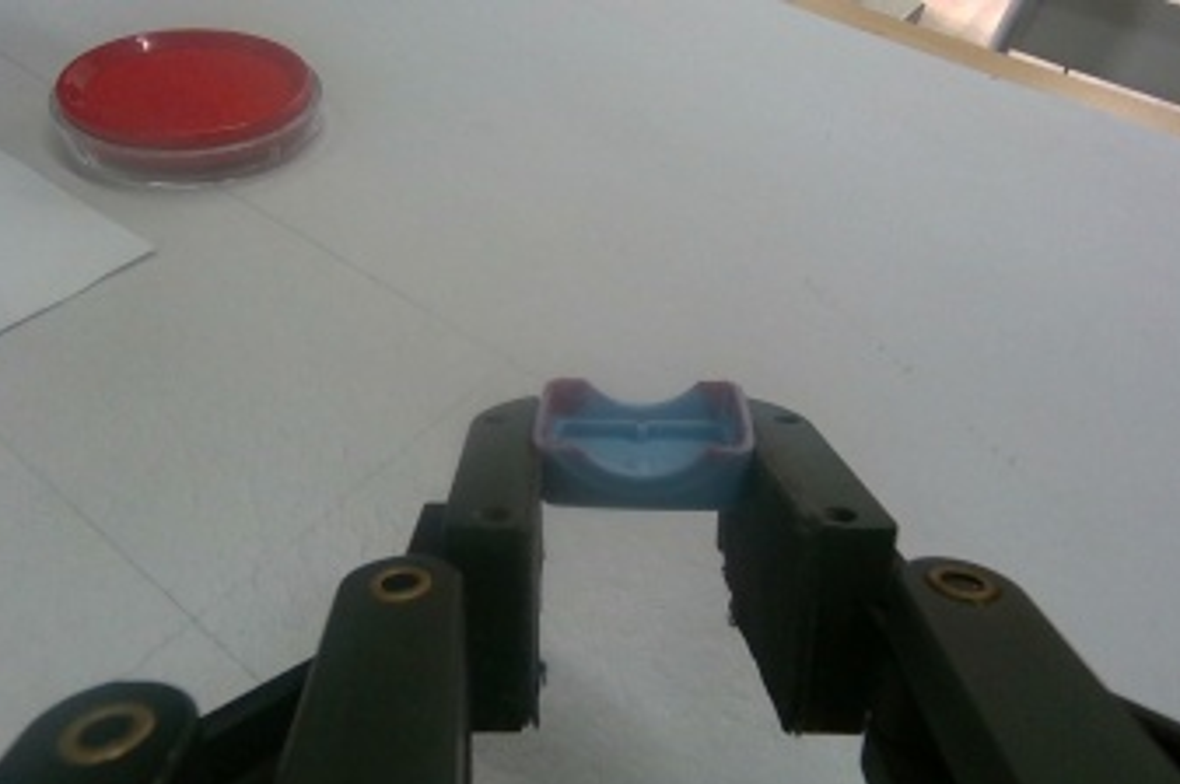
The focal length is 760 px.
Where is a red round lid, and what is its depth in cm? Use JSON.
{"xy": [183, 89], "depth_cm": 24.1}
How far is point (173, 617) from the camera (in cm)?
13.9
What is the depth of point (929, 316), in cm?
22.3
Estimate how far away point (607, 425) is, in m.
0.083
